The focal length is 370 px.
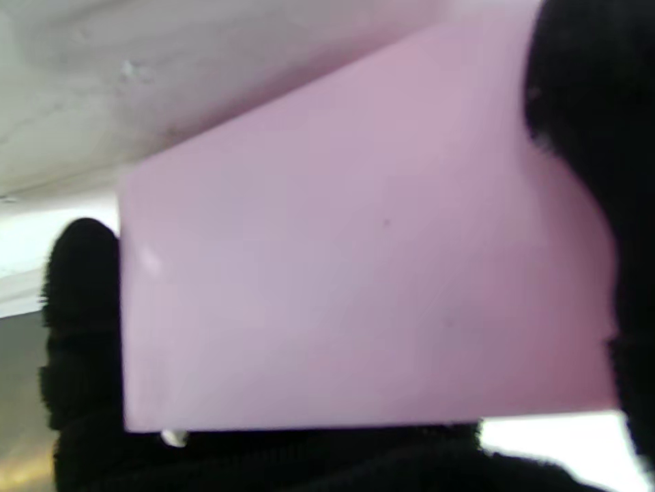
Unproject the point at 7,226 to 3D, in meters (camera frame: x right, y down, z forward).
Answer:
(-0.121, -0.007, 0.133)

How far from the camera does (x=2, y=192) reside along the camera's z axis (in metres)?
0.108

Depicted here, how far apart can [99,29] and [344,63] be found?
0.050 m

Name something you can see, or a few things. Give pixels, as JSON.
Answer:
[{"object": "pink box wall", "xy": [349, 259]}]

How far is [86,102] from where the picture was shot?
0.078 meters

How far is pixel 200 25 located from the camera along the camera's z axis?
0.218 ft

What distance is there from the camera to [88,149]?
97mm

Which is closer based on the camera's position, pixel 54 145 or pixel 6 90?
pixel 6 90

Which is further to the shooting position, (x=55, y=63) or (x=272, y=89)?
(x=272, y=89)

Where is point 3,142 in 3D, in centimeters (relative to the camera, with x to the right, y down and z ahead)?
(-7.8, -2.5, 8.4)

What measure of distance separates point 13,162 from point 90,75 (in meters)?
0.044

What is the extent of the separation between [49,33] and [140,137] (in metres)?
0.038

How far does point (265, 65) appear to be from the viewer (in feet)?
0.268

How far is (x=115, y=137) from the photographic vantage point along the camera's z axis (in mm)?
94

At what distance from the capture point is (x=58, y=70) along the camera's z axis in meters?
0.067

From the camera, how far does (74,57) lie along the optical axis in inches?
2.59

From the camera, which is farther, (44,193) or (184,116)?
(44,193)

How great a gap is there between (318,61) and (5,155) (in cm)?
8.2
